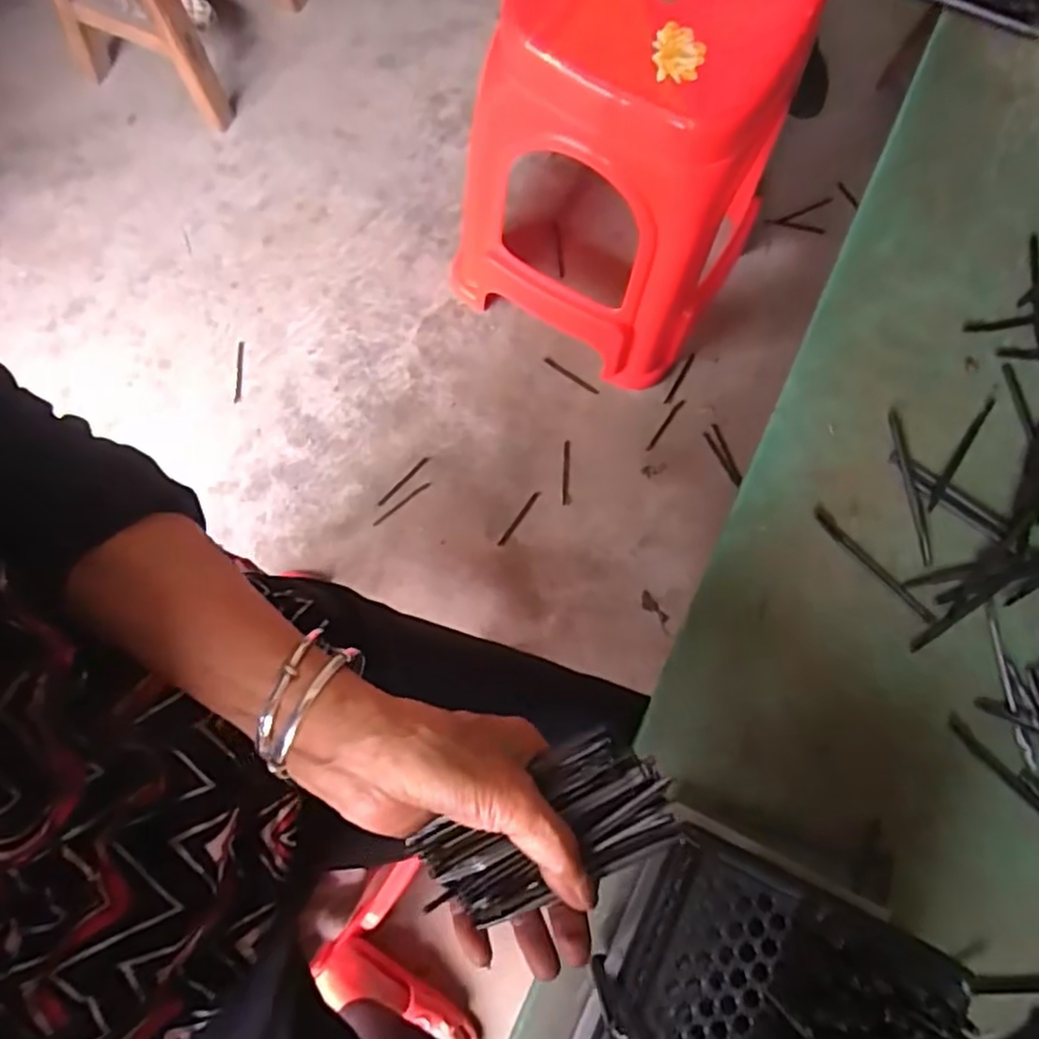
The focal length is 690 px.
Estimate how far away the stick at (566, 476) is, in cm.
109.0
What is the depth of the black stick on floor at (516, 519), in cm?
104.8
